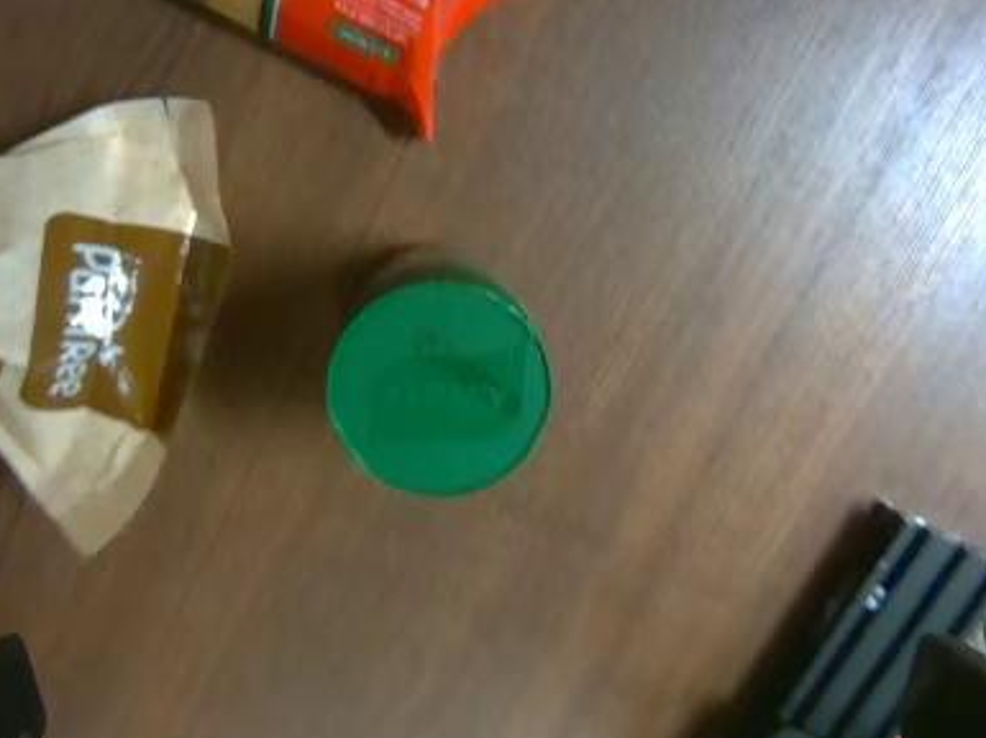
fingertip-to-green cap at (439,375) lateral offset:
0.012 metres left
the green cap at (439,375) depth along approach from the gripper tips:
0.146 metres
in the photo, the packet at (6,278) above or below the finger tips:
above
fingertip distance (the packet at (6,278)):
0.219 metres
